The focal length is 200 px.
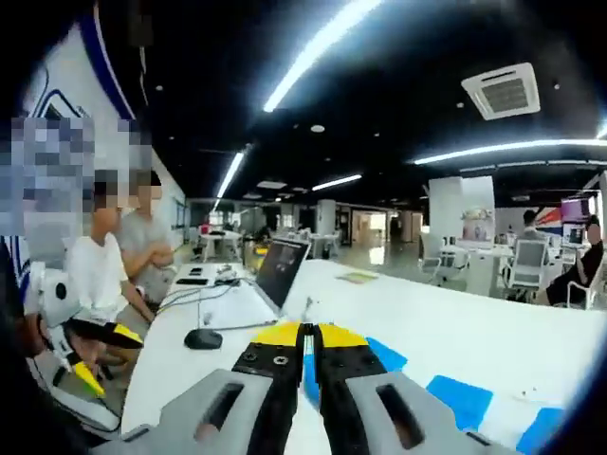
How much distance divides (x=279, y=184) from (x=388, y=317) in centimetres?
477.9

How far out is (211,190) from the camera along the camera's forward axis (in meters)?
5.249

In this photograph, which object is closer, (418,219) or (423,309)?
(423,309)

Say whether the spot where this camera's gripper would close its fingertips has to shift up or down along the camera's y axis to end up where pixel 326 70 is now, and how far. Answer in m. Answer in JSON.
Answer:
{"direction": "up", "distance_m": 1.745}

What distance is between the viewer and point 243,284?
2.878ft

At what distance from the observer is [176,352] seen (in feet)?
1.041

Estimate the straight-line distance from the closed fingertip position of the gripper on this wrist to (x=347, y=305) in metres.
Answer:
0.634

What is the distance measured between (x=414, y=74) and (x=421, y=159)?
2292 mm

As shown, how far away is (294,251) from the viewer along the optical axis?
25.38 inches

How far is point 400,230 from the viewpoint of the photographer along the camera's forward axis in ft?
15.145

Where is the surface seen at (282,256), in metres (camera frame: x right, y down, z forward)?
(-0.093, 0.098, 0.716)

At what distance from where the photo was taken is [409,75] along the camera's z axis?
56.50 inches

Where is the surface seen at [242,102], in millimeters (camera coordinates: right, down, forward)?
(-889, -1718, 2225)

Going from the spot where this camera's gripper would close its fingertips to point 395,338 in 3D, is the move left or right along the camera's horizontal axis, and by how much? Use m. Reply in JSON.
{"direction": "right", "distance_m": 0.220}

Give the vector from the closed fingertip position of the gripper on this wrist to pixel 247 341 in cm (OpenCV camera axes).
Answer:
(-16.2, 22.4, 29.8)

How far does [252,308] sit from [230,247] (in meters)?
4.713

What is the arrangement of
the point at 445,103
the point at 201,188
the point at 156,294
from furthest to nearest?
1. the point at 201,188
2. the point at 445,103
3. the point at 156,294

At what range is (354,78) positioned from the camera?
5.579 ft

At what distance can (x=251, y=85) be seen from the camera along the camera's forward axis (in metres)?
1.892

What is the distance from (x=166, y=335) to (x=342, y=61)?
7.721 ft

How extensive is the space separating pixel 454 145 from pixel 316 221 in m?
3.663

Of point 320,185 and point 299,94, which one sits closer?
point 299,94

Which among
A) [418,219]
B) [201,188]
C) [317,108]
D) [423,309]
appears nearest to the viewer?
[423,309]

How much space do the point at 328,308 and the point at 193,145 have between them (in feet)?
13.066

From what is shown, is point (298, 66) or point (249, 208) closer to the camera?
point (298, 66)

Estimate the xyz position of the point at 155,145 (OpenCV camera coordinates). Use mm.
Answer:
(-3023, -1662, 2854)

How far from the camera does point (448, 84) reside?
133.1 cm
